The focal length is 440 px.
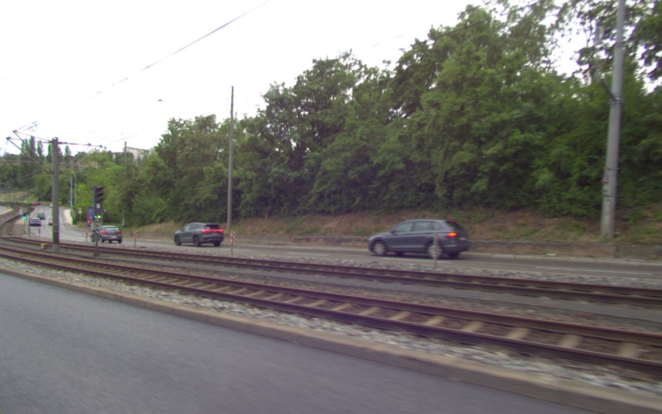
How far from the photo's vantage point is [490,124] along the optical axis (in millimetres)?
20181

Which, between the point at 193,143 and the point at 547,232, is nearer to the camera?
the point at 547,232

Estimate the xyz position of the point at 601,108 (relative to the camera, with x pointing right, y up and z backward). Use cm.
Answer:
(1100, 386, -1900)

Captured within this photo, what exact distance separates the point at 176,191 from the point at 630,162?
125ft

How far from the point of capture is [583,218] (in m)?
19.2

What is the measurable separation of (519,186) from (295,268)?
41.5 feet

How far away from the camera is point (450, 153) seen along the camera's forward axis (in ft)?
74.4

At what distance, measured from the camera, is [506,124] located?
20.2 m

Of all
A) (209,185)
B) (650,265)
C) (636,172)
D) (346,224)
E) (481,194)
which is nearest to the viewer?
(650,265)

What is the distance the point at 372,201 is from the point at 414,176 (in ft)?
11.7

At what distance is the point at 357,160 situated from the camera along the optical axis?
90.3 feet

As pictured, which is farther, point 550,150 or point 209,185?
point 209,185

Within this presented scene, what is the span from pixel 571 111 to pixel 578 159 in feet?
7.38

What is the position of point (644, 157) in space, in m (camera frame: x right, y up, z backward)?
(12.15, 1.83, -18.20)

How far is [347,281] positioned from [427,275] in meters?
2.72

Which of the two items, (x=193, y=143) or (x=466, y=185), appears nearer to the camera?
(x=466, y=185)

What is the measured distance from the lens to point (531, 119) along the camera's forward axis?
66.9 ft

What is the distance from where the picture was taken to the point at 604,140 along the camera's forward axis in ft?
60.3

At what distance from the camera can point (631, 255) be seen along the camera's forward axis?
1675 centimetres

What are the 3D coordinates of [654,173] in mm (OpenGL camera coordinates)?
(12520, 1254, -18180)

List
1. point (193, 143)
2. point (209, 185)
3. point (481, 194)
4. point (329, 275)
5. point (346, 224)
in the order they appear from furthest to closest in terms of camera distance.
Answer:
point (193, 143), point (209, 185), point (346, 224), point (481, 194), point (329, 275)

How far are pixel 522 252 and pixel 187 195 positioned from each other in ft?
110

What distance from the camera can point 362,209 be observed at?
1071 inches
